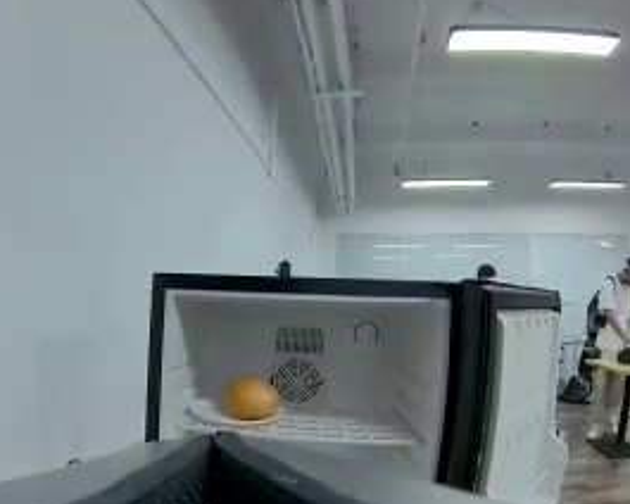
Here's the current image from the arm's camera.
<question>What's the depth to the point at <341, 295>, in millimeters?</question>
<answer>I'd estimate 448 millimeters.</answer>
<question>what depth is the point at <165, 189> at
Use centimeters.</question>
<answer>Roughly 106.2 centimeters from the viewpoint.</answer>
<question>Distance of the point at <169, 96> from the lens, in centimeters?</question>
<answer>It's roughly 107.9 centimeters from the lens.</answer>
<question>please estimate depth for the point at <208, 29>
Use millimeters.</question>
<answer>Depth: 1371 millimeters.</answer>
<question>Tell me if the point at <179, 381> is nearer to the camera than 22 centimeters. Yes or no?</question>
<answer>no</answer>
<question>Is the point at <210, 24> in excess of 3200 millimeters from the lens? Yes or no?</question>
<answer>no</answer>
